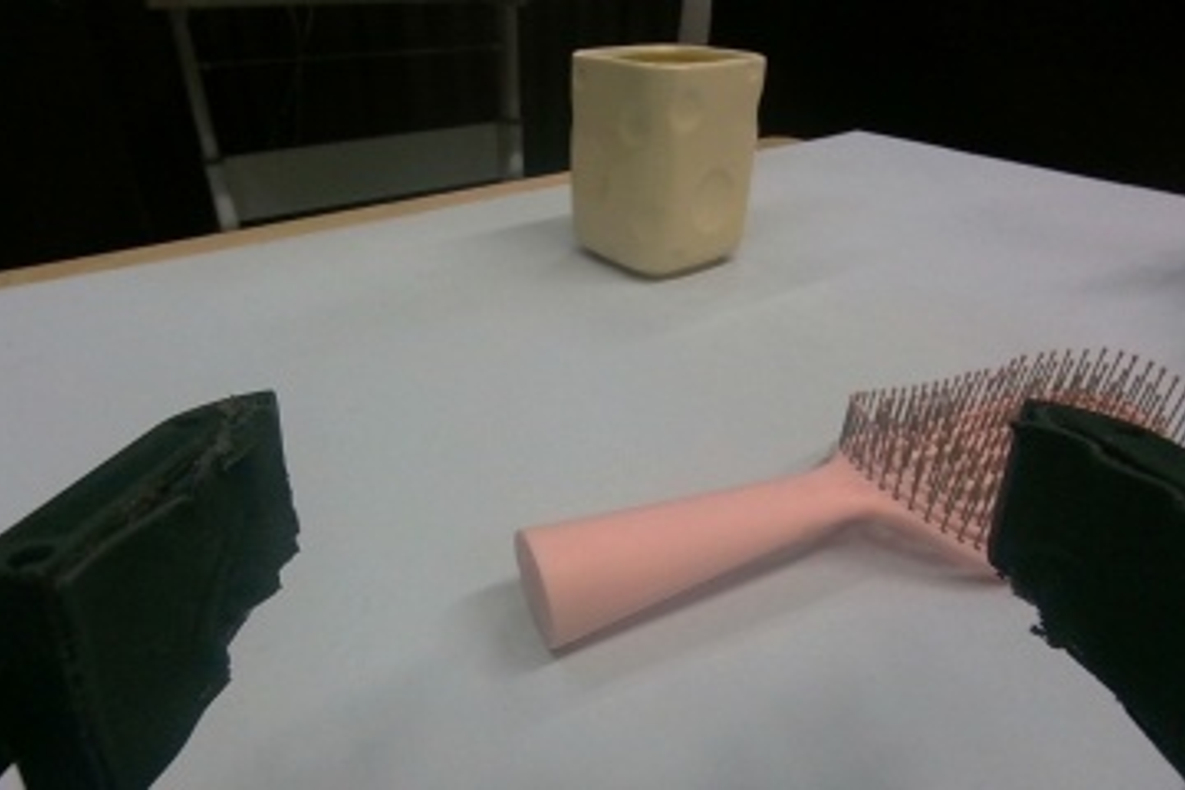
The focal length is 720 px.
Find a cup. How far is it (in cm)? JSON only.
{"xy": [666, 97], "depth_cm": 34.3}
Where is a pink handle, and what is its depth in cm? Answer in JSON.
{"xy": [613, 564], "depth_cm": 17.9}
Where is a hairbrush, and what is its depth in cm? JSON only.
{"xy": [910, 475], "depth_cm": 21.8}
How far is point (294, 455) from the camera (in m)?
0.26
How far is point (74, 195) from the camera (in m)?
1.50
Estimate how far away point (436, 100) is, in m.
1.80
